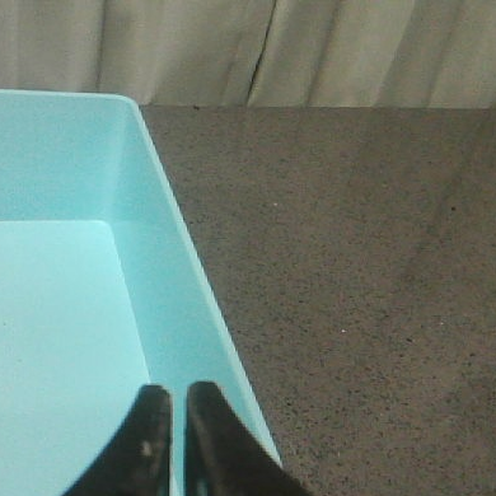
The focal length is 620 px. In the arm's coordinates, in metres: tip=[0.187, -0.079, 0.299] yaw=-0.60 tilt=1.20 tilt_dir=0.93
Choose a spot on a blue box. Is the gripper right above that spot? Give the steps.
Blue box: at (190, 294)
Where the gripper would land: below the picture
Offset right in the picture ~ 0.022 m
Offset up in the picture ~ 0.158 m
Picture right, in the arm's axes = (cos(yaw), sin(yaw)) = (cos(-0.60), sin(-0.60)) = (0.825, -0.565)
Picture up, in the arm's axes = (-sin(yaw), cos(yaw)) = (0.565, 0.825)
Move = offset right * picture right + offset up * picture up = 0.022 * (0.825, -0.565) + 0.158 * (0.565, 0.825) = (0.107, 0.118) m
New position = tip + move = (0.187, -0.079) + (0.107, 0.118) = (0.294, 0.039) m
Length of the move = sqrt(0.107**2 + 0.118**2) = 0.159 m
Lined up (within 0.02 m)? 0.159 >= 0.02, so no
